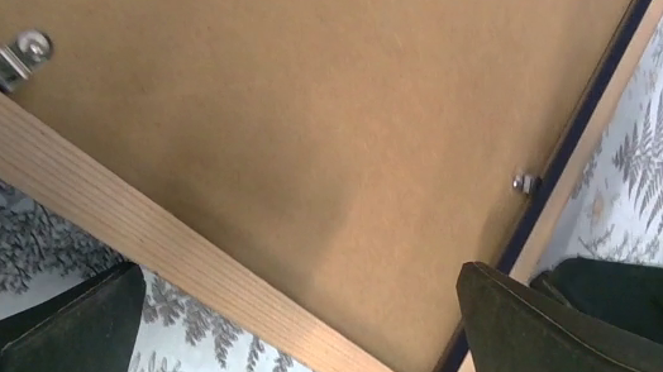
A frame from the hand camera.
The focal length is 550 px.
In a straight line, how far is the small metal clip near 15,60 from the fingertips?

9 cm

